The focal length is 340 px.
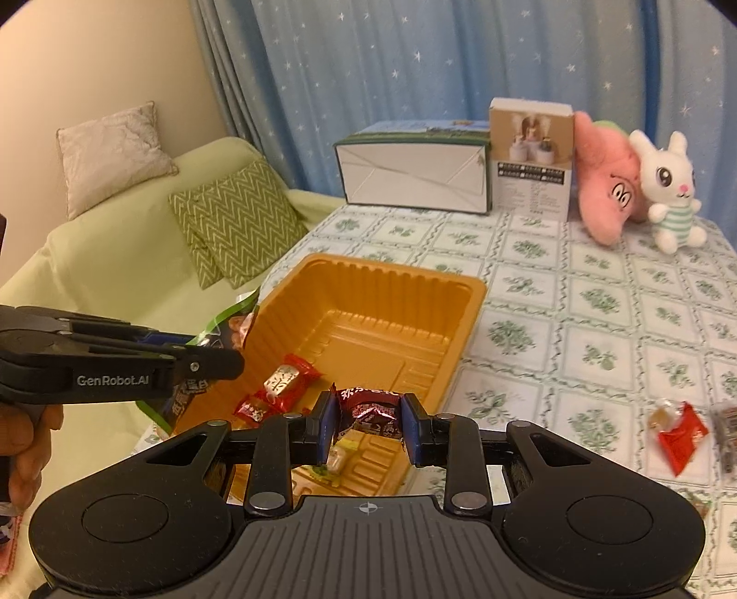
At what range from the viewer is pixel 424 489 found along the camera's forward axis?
25.1 cm

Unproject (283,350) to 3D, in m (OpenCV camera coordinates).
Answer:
(-0.092, 0.034, 0.373)

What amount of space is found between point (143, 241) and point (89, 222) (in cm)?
23.4

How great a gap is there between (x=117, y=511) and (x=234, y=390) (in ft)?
0.956

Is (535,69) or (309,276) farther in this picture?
(535,69)

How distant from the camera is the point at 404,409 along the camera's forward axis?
0.126m

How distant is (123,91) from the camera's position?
0.927 meters

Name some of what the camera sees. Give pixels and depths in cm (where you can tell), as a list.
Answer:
- grey cushion (113, 156): 89.7 cm
- pale green sofa (115, 257): 96.8 cm
- dark red wrapped candy (369, 407): 13.7 cm
- red packet (681, 435)

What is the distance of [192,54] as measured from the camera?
1066mm

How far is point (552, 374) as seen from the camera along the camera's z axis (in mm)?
301

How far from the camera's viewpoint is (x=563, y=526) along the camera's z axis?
45 mm

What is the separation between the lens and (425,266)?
1.494ft

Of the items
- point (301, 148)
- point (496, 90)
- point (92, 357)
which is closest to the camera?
point (92, 357)

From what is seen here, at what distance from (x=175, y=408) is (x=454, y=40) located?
0.928m

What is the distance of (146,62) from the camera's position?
933mm

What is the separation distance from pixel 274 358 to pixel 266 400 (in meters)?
0.059

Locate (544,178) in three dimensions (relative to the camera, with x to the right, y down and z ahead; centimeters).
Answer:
(28.0, -22.2, 46.0)

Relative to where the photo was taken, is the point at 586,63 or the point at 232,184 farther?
the point at 232,184
